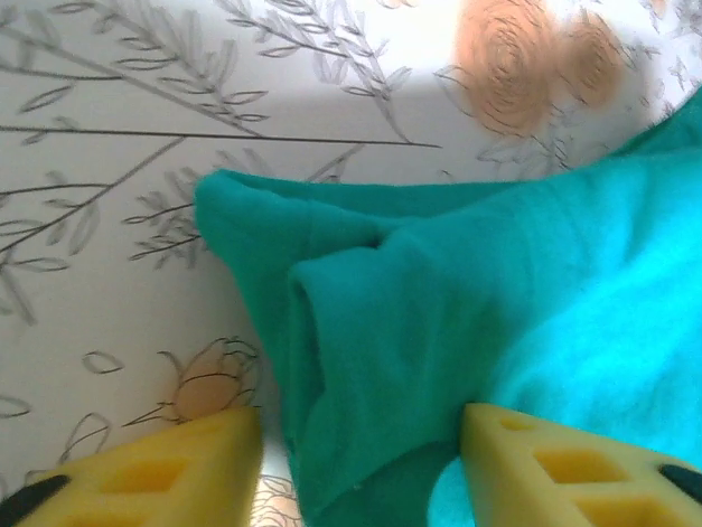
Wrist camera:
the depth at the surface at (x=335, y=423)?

7.6 cm

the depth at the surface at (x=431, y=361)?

8.4 cm

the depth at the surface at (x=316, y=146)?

9.7 cm

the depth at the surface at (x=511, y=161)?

12.9 cm

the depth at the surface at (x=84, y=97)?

7.4 cm

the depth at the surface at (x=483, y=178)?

12.3 cm

